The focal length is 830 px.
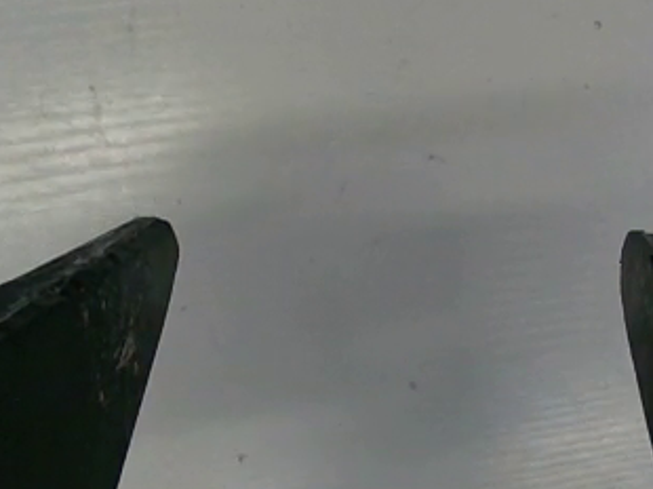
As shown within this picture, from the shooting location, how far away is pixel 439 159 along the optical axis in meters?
0.278

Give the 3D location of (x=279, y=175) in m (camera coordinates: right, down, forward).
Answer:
(-0.015, -0.022, 0.271)

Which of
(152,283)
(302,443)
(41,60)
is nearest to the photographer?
(152,283)

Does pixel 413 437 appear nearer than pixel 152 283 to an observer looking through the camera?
No

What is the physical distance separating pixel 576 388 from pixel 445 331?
2.10 inches

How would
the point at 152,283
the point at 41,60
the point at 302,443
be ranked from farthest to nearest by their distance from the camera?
the point at 302,443 → the point at 41,60 → the point at 152,283

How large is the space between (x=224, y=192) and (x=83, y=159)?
0.044 meters

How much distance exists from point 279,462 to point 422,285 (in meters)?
0.073

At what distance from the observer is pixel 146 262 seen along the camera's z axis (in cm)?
14.4

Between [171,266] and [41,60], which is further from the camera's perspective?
[41,60]

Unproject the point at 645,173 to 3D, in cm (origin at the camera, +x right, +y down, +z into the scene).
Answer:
(11.6, -2.5, 28.9)

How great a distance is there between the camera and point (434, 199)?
27.9cm

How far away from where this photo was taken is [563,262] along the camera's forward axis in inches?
11.33

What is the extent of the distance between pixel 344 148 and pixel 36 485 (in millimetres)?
180

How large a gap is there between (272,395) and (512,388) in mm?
82

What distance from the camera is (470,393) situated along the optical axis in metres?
0.287

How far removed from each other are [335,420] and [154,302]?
0.471 feet

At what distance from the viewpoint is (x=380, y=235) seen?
0.278 meters

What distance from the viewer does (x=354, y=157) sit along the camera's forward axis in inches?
10.79

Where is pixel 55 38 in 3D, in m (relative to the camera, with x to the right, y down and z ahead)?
(-0.082, -0.063, 0.258)

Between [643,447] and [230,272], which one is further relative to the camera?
[643,447]

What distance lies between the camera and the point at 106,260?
12.8cm

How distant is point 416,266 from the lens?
28.0cm
